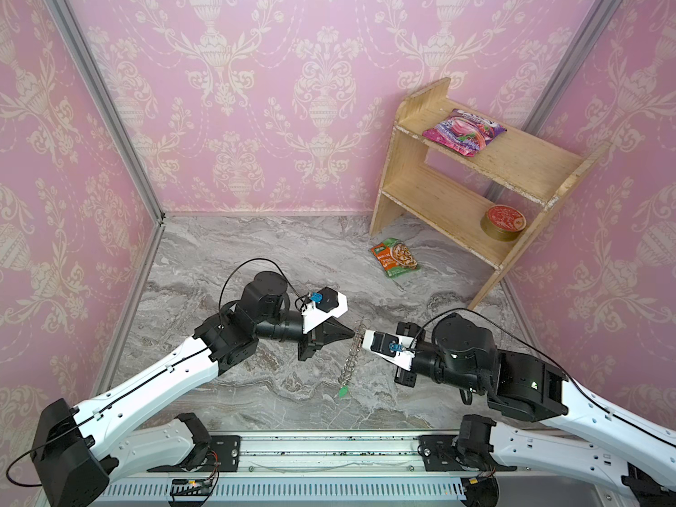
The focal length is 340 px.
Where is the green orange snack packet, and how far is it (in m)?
(396, 258), 1.091 m
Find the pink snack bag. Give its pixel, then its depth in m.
(465, 132), 0.767 m
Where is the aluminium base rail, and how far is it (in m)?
(425, 461), 0.732 m
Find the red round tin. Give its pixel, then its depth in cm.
(503, 222), 86.6 cm
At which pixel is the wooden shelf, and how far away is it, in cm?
(496, 226), 86.1 cm
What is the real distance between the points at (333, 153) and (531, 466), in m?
0.897
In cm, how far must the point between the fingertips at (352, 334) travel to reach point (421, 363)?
14.2
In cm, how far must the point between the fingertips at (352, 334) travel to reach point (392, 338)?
14.5
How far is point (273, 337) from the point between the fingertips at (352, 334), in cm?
15.5
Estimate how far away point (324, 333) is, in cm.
59.0
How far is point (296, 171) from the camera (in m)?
1.128
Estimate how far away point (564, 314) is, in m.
0.864
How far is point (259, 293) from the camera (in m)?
0.522
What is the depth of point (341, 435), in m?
0.781
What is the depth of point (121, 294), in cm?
103.9
